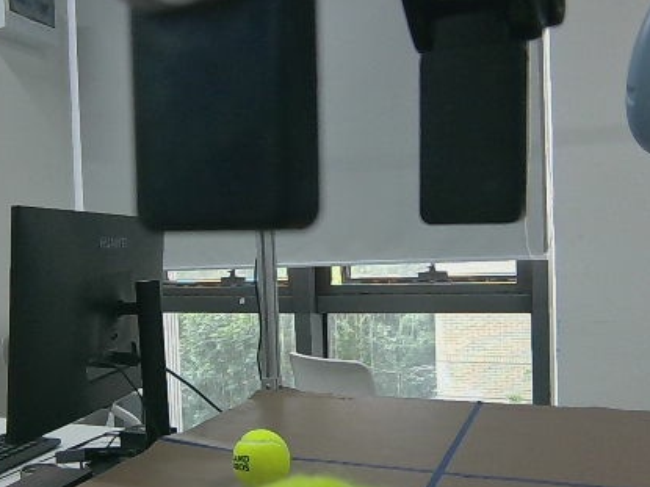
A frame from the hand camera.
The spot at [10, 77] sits 250.7 centimetres from the camera.
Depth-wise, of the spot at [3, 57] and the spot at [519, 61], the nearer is the spot at [519, 61].
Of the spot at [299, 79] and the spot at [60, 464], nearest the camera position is the spot at [299, 79].
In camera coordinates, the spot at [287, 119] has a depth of 11.6 centimetres.
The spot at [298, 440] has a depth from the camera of 103.0 centimetres.
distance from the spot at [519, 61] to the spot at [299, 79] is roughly 9.2 centimetres
